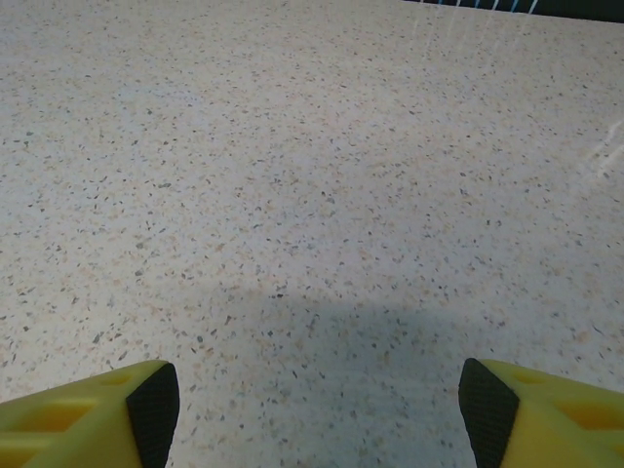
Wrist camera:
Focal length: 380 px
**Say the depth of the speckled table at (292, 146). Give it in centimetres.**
Depth: 25.7 cm.

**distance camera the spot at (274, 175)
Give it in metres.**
Estimated at 0.241 m.

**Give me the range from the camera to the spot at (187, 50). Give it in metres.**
Roughly 0.320 m from the viewpoint.

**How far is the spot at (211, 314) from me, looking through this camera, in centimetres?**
Its depth is about 18.7 cm.

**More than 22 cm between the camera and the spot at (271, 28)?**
yes

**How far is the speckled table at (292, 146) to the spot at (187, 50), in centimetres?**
Around 14.8 cm, point to point.

